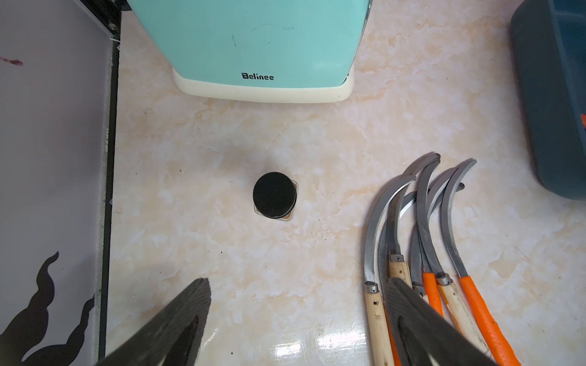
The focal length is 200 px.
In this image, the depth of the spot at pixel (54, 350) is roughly 25 cm.
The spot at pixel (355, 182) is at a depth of 31 cm.
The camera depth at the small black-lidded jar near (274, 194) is 20 cm.
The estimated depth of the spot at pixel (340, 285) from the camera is 28 cm.
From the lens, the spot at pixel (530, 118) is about 32 cm away.
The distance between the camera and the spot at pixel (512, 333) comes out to 27 cm.
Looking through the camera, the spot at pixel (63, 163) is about 29 cm away.
